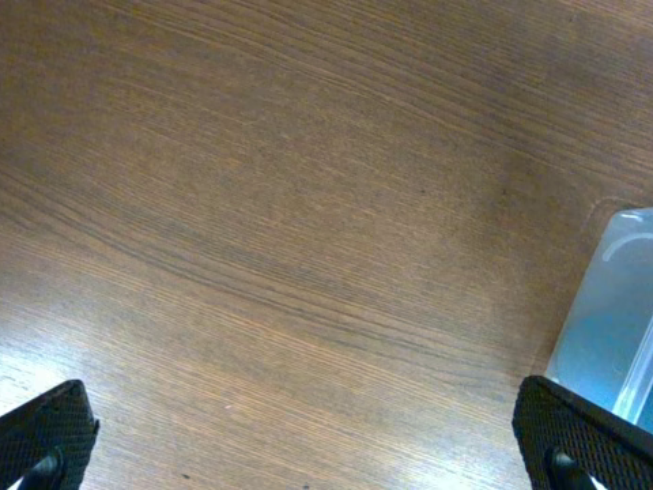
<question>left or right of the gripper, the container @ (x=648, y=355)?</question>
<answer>right</answer>
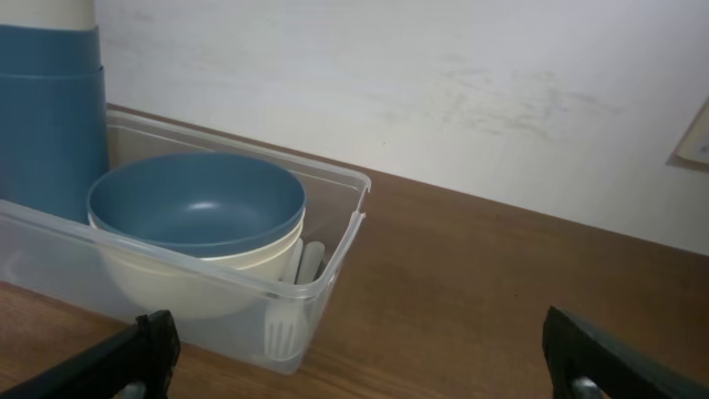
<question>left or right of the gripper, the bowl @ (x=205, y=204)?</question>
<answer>left</answer>
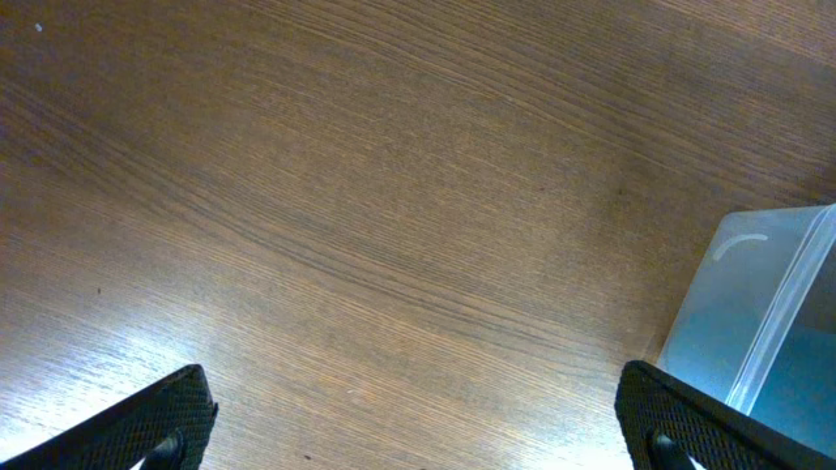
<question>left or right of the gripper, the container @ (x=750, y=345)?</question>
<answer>right</answer>
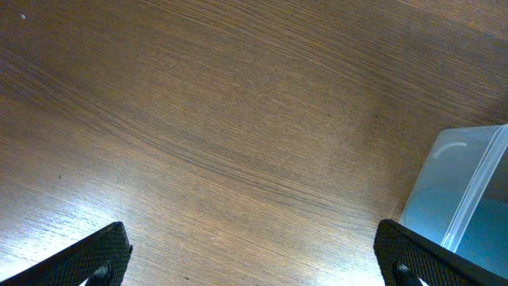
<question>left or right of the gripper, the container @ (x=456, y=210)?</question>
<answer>right</answer>
